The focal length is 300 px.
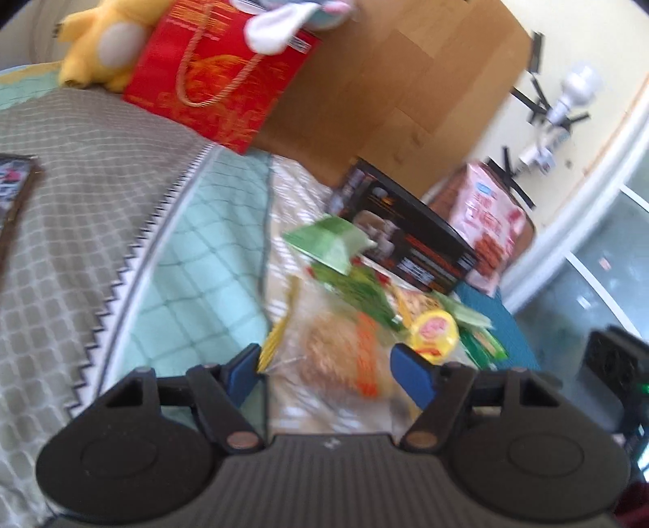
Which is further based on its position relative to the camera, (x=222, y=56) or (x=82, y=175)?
(x=222, y=56)

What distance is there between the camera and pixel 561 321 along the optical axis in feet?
1.977

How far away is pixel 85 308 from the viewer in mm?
104

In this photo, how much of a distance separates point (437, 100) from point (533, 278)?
0.547 m

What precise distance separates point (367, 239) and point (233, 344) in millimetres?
184

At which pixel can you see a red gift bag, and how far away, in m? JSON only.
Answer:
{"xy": [219, 77], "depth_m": 0.299}

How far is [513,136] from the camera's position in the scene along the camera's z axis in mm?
516

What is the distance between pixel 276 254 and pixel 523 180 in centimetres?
64.9

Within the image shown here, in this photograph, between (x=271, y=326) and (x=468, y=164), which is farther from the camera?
(x=468, y=164)

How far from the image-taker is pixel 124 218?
0.153 metres

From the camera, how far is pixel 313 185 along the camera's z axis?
43.3 cm

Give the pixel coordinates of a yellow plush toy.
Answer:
(101,44)

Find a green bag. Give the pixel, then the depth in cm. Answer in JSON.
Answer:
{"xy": [357, 291], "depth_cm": 25.1}

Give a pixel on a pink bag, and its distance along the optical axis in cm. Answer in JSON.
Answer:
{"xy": [491, 223], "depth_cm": 53.5}

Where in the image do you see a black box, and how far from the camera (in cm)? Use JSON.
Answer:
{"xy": [410, 235], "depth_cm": 34.4}

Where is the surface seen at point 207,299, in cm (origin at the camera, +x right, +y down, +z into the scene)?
(-7.0, 1.1, 16.0)

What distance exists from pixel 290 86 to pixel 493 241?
470 millimetres

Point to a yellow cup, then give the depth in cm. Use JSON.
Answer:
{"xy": [434, 331], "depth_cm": 25.5}

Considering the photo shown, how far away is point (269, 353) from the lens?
15.2 centimetres

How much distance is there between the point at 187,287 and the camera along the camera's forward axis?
15.7 centimetres

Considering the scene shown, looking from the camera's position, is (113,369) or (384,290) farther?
(384,290)

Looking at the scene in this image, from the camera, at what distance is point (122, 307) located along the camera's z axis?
12.1cm

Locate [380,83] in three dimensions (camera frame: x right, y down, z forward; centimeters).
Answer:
(8.0, -32.4, 42.1)
